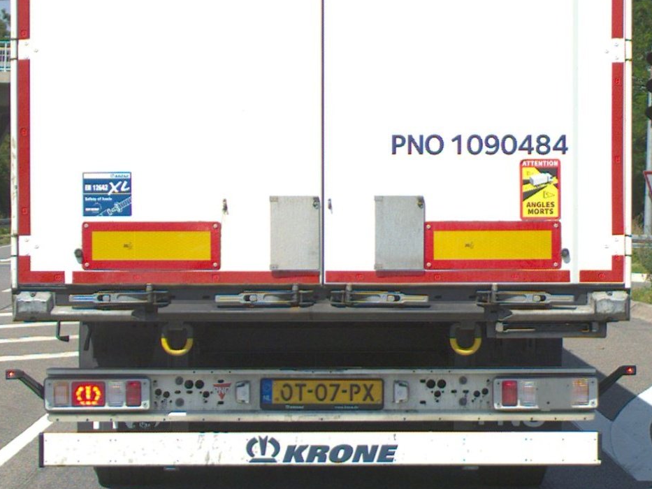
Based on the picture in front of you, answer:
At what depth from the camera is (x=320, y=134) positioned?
10101mm

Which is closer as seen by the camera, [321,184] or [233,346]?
[321,184]

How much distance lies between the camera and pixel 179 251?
9.81 m

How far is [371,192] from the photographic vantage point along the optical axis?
1017 cm

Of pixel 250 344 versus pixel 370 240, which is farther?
pixel 250 344

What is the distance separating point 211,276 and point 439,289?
37.0 inches

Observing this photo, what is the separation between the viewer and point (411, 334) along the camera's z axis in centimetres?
1174

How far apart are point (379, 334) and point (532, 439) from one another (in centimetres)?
105

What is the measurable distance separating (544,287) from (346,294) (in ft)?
2.68

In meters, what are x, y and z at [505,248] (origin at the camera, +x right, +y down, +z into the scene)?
(0.73, 0.02, 9.79)

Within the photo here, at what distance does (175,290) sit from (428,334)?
2.28 m

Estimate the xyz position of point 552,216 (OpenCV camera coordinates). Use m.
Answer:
(0.96, -0.12, 10.15)

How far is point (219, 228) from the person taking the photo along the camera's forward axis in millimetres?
10213

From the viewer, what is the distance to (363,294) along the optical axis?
9.93 meters

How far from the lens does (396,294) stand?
9938mm

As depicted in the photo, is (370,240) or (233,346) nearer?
(370,240)

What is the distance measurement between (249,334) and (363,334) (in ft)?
1.83

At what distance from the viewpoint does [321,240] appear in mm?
10033

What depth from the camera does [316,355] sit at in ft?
38.9

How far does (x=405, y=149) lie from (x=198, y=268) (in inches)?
38.7

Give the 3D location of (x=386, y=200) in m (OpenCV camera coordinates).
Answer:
(0.26, -0.19, 10.17)
